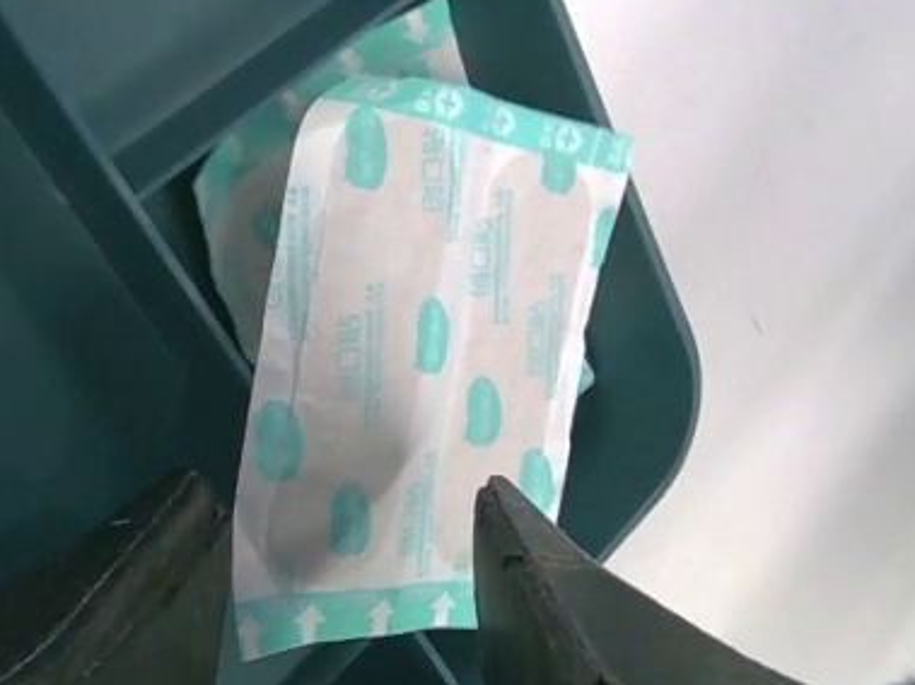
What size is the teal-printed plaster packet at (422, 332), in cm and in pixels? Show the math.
True size ≈ 8.7 cm
Opposite edges: (357, 636), (475, 89)
Size in the image = √((475 - 357)² + (636 - 89)²) = 560 px
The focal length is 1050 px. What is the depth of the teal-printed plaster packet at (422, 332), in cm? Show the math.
Distance = focal length × true size / size in the image = 1050 × 8.7 / 560 = 16.3 cm
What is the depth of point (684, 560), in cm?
25.8
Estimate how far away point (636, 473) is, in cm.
20.9
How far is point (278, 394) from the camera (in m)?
0.15
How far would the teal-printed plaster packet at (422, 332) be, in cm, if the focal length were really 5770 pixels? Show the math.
Distance = focal length × true size / size in the image = 5770 × 8.7 / 560 = 89.6 cm
